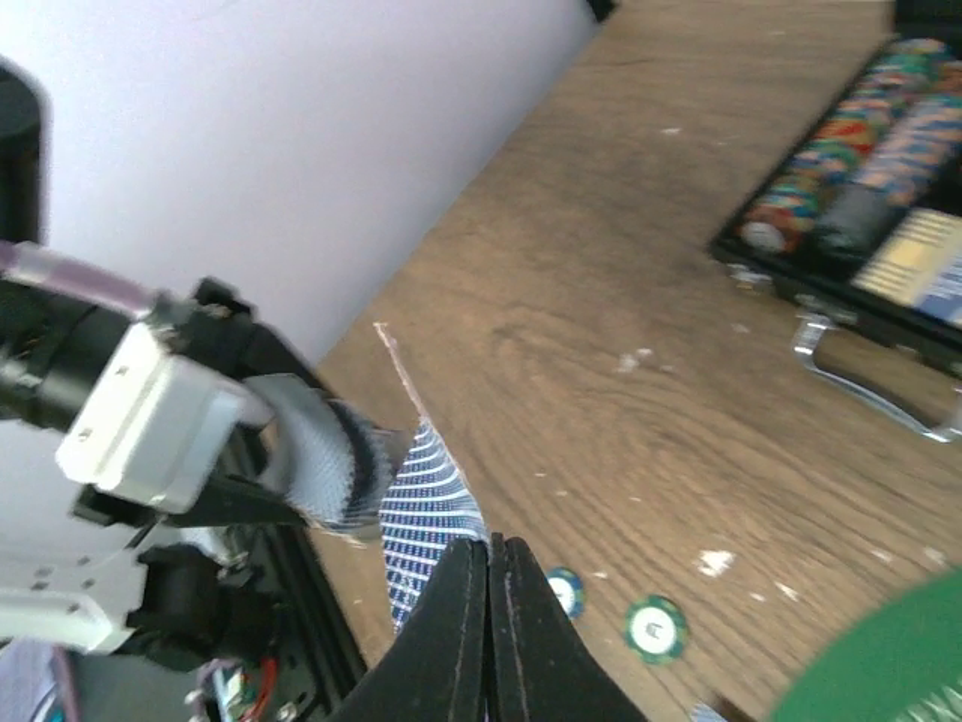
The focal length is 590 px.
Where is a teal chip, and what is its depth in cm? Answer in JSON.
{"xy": [656, 627], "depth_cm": 36.7}
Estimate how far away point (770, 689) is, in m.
0.320
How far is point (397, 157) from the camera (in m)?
0.728
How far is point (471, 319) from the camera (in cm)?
60.2
